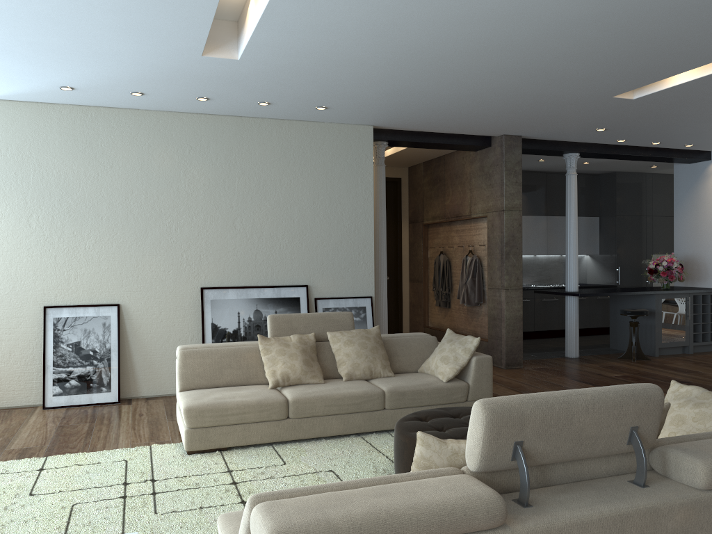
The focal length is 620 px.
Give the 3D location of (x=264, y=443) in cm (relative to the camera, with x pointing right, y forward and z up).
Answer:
(-70, 471, -135)

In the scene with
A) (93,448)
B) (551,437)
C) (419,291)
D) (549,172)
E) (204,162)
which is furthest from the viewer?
(549,172)

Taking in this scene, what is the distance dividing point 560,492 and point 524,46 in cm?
346

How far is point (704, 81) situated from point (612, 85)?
0.80 metres

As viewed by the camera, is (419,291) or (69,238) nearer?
(69,238)

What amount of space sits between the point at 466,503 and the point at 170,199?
17.6 feet

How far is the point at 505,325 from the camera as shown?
788 centimetres

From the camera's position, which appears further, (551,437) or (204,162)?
(204,162)

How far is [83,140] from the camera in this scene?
621cm

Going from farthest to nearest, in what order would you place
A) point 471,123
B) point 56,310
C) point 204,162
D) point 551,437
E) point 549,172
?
point 549,172, point 471,123, point 204,162, point 56,310, point 551,437

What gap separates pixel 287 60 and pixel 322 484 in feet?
12.2

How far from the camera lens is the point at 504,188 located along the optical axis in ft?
25.8

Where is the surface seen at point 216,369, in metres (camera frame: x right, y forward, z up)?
(-1.14, 5.04, -0.84)

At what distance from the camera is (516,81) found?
217 inches

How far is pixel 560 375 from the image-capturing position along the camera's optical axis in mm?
7422

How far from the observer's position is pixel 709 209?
946 cm

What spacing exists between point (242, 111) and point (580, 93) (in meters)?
3.41

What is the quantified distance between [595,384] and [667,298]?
2.79 m

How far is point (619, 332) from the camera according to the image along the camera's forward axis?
9.44 meters

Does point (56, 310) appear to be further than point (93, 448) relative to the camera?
Yes

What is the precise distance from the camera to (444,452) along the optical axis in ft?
7.30

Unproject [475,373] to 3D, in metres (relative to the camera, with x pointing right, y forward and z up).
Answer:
(1.01, 5.22, -0.90)

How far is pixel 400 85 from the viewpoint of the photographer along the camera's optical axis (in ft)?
18.3
